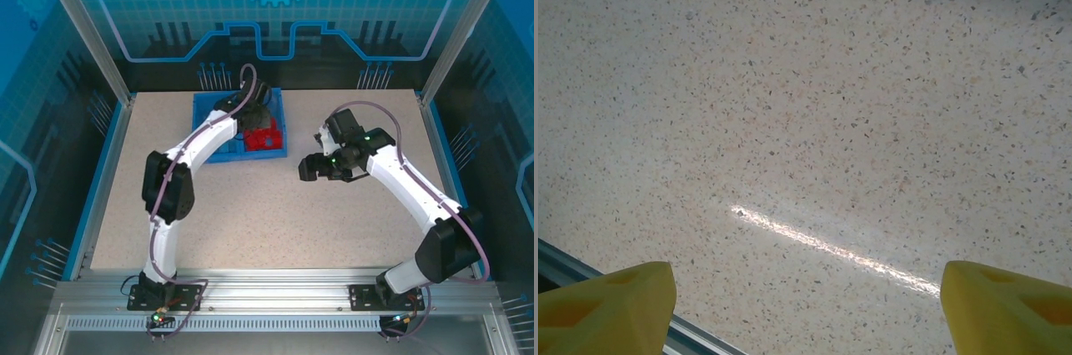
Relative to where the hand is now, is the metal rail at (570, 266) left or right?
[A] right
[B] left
[B]
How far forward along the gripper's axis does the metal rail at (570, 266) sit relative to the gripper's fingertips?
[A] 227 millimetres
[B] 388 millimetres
[A]
